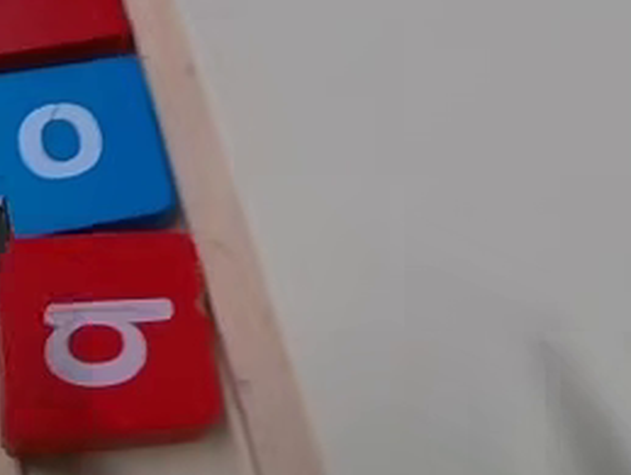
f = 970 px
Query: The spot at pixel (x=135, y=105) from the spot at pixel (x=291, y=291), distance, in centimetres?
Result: 4.2 cm
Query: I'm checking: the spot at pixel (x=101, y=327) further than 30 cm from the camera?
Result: Nope
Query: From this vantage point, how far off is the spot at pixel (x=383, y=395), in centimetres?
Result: 16.6 cm
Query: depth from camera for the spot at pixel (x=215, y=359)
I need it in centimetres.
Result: 15.3 cm
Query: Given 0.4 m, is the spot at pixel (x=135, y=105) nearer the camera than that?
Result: Yep
